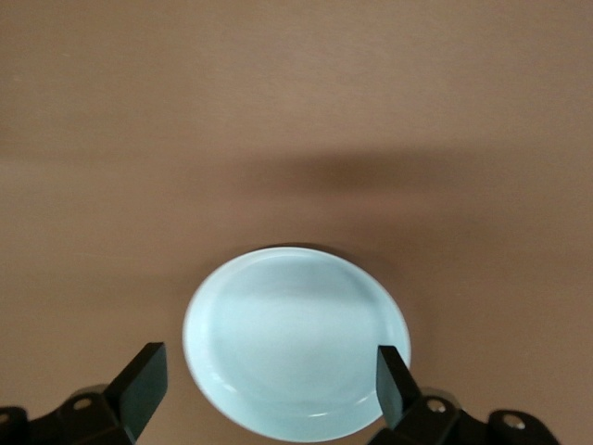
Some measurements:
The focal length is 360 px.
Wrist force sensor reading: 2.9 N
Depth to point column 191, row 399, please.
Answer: 343 mm
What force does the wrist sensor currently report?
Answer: 2.9 N
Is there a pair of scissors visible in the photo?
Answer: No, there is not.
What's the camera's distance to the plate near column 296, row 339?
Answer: 304 mm
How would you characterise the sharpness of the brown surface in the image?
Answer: Soft, with little fine detail.
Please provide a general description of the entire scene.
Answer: A round, pale blue plate rests on a plain brown surface. Two black gripper fingers extend into view from the lower left and lower right, with the right one overlapping the edge of the plate. A soft, dark shadow falls across the surface above the plate.
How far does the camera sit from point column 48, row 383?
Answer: 362 mm
